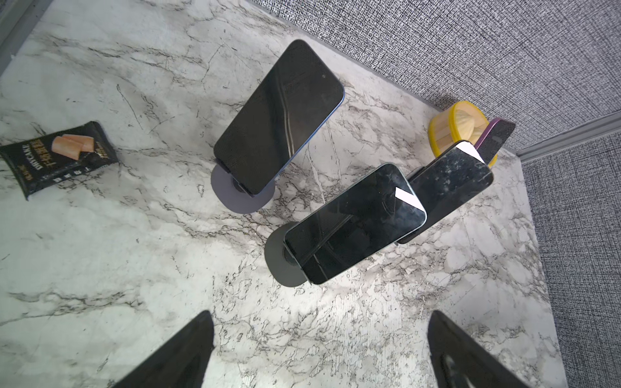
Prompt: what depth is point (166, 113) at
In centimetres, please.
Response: 28.2 centimetres

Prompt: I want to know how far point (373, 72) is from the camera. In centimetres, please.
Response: 51.0 centimetres

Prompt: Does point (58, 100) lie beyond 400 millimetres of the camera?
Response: No

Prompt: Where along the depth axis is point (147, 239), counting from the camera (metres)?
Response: 0.244 metres

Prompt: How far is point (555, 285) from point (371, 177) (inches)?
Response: 31.6 inches

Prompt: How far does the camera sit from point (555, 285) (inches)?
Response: 24.8 inches

